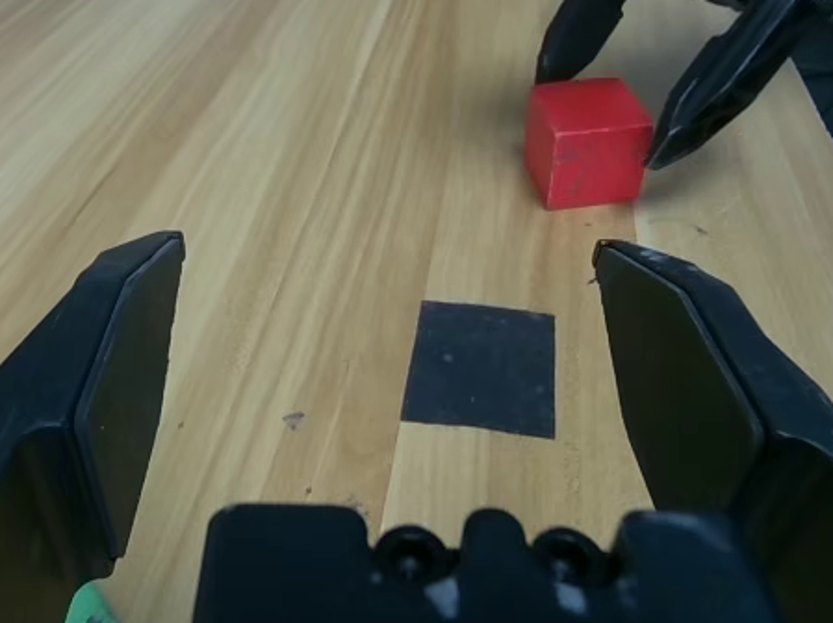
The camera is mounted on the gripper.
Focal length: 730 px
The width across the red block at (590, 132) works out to 2 inches.
